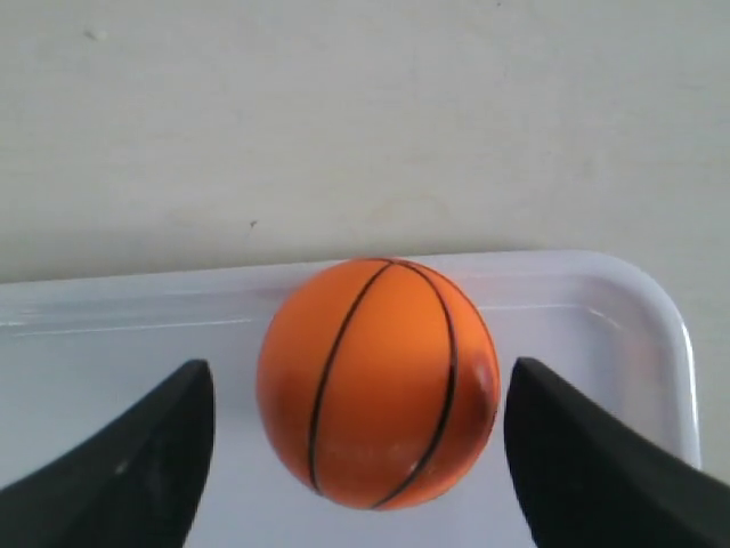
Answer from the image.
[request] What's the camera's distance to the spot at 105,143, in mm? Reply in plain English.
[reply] 183 millimetres, roughly.
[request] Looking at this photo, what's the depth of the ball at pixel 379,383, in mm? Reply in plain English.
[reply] I'd estimate 112 millimetres.
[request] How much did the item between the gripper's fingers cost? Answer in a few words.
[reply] Can't tell from the photo.
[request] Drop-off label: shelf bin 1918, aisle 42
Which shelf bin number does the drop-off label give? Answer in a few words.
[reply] Shelf bin 1918
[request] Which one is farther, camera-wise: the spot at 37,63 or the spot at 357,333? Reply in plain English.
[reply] I think the spot at 37,63.
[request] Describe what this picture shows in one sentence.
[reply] A small orange ball marked like a basketball sits in a pale tray on a light surface, with two dark gripper fingers on either side of it.
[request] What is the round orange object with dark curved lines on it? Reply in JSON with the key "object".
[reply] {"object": "toy basketball"}
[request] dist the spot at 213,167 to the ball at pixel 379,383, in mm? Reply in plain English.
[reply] Around 99 millimetres, point to point.
